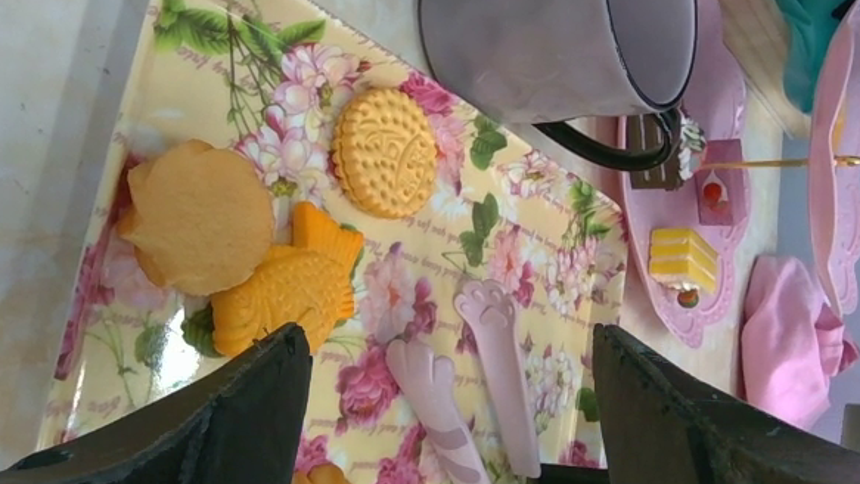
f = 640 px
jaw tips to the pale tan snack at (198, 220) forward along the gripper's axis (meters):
0.038
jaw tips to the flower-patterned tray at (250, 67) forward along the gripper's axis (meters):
0.096
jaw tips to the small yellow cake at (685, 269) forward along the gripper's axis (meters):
0.184
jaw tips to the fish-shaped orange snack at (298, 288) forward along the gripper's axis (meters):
0.038
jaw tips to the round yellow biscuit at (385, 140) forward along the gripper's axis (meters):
0.102
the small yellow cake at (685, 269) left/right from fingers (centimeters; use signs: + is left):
-15.4
